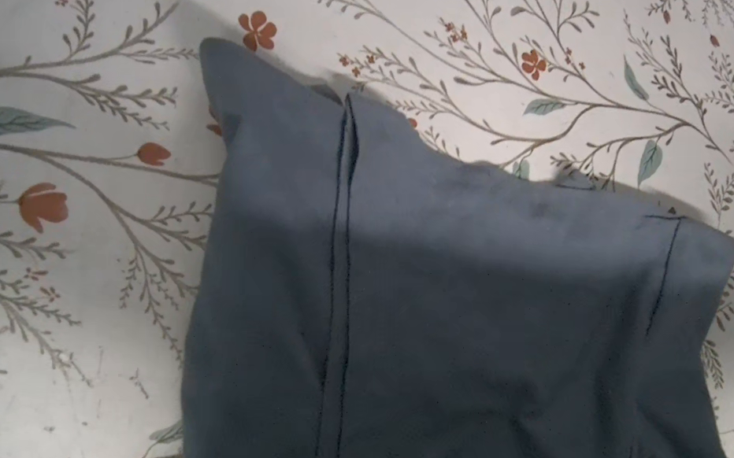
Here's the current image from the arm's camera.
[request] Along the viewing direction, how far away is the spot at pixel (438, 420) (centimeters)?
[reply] The depth is 22.0 centimeters.
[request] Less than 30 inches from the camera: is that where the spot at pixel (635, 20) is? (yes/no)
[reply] Yes
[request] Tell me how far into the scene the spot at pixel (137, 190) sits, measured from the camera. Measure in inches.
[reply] Somewhere near 8.1 inches.
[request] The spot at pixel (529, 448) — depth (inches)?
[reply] Estimated at 9.1 inches.
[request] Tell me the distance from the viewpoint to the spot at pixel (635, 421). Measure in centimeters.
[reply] Roughly 25.0 centimeters.
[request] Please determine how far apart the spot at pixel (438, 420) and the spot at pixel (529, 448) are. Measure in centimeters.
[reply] It's about 4.8 centimeters.
